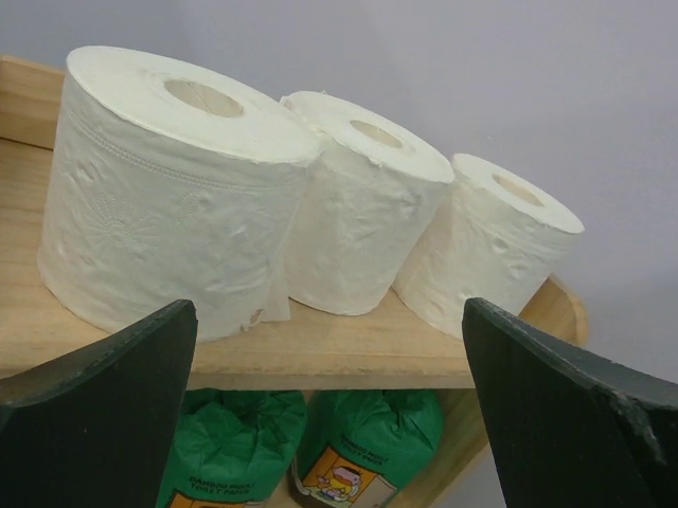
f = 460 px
From the wrist camera view, how far is the roll at column 184, row 158 from the fingertips? Tell me briefly.
The gap is 0.076 m.
